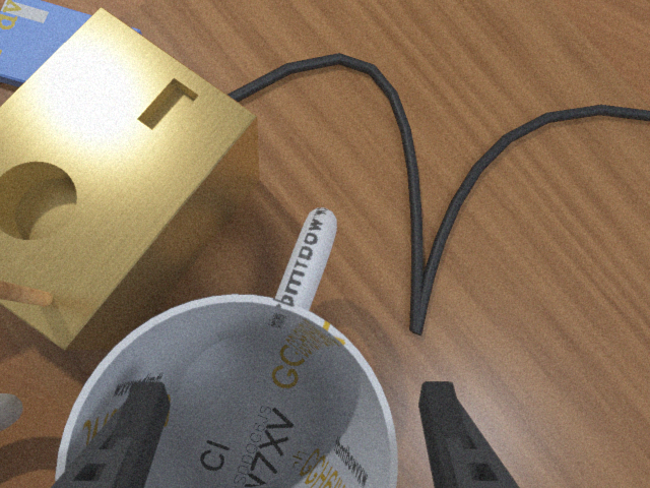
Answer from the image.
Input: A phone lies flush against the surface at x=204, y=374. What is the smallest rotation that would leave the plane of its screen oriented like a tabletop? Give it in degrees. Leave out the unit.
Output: 0
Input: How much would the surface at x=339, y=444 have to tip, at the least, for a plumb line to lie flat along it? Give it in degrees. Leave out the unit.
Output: 5
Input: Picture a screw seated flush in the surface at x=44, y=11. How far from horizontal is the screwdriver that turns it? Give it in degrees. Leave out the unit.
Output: 90
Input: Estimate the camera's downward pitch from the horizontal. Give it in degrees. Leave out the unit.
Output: 76
